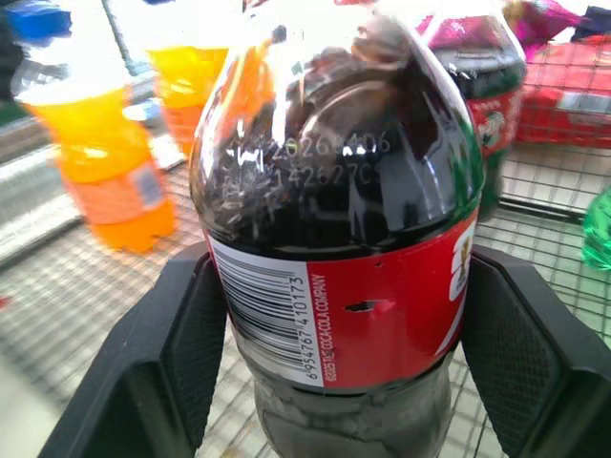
**Taking 13 centimetres as the threshold, is the surface at <450, 246> beyond it from the camera? Answer yes or no.**
No.

**Which sits in front relative to the camera, the surface at <45, 279> or the surface at <352, 418>?**
The surface at <352, 418> is in front.

**Does the surface at <220, 341> appear closer to the camera than the surface at <132, 294> in this picture? Answer yes or no.**
Yes.

**What is the distance between the surface at <450, 246> and the surface at <132, 294>, measured point to point? Round it.**
Somewhere around 23 centimetres.

**Give me the depth of the surface at <115, 217>. Round it.**
Its depth is about 25 centimetres.

**In this picture, how far from the camera is the surface at <505, 227>? Round it.**
25 centimetres from the camera.

